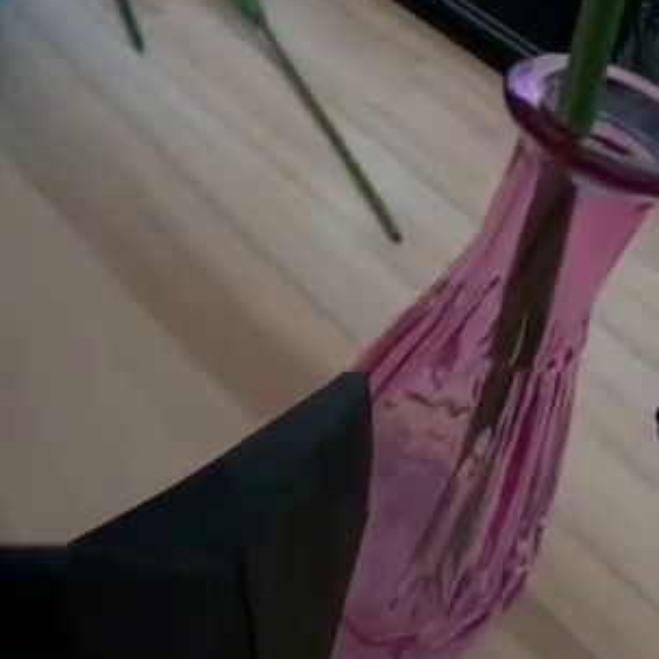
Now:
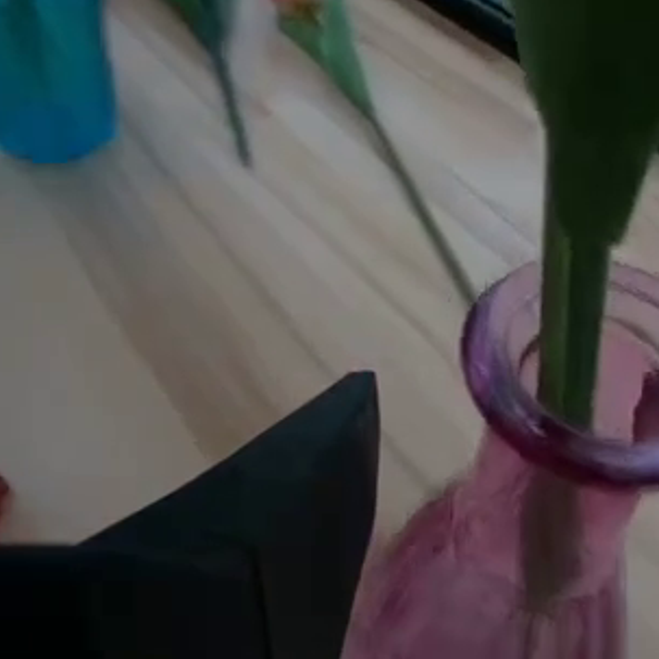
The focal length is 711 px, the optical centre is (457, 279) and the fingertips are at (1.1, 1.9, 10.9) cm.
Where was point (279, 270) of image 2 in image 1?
[182, 141]
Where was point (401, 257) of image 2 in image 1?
[290, 138]
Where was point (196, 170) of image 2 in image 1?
[88, 46]
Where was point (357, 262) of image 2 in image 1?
[256, 141]
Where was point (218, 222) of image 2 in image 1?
[116, 96]
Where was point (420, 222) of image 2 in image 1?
[311, 114]
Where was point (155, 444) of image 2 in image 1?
[73, 276]
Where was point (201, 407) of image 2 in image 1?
[122, 255]
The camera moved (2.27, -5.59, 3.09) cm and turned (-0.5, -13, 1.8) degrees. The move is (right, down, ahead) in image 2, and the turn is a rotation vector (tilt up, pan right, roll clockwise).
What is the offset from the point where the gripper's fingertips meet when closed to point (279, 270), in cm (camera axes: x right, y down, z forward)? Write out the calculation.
Match in image 1: (182, 141)
Lens distortion: small
With the camera's turn undone = (182, 141) rotated by (0.5, 13, -1.8) degrees = (351, 149)
Shift in y = 149 - 270 = -121 px
Pixels from centre = 149 - 279 = -130 px
Depth = (focal length * move down - pixels from centre * move ahead) / shift = (711 * (-5.59) - (-130) * 3.09) / (-121) = (-3974.49 - (-401.7)) / (-121) = -3572.79 / (-121) = 29.5 cm
Right of the camera = (x - centre x) * depth / focal length = (279 - 457) * 29.5 / 711 = -7.4 cm
Down from the camera = (y - centre y) * depth / focal length = (270 - 279) * 29.5 / 711 = -0.4 cm
Offset = (right, down, depth) - fingertips = (-7.4, -0.4, 29.5) - (1.1, 1.9, 10.9) = (-8.5, -2.3, 18.6) cm
Between the fingers? no
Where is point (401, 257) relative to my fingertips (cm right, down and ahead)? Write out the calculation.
Match in image 1: (290, 138)
Lens distortion: small
With the camera's turn undone = (290, 138) rotated by (0.5, 13, -1.8) degrees = (450, 138)
Shift in y = 138 - 257 = -119 px
Pixels from centre = 138 - 279 = -141 px
Depth = (focal length * move down - pixels from centre * move ahead) / shift = (711 * (-5.59) - (-141) * 3.09) / (-119) = (-3974.49 - (-435.69)) / (-119) = -3538.8 / (-119) = 29.7 cm
Right of the camera = (x - centre x) * depth / focal length = (401 - 457) * 29.7 / 711 = -2.3 cm
Down from the camera = (y - centre y) * depth / focal length = (257 - 279) * 29.7 / 711 = -0.9 cm
Offset = (right, down, depth) - fingertips = (-2.3, -0.9, 29.7) - (1.1, 1.9, 10.9) = (-3.4, -2.8, 18.8) cm
Between the fingers? no
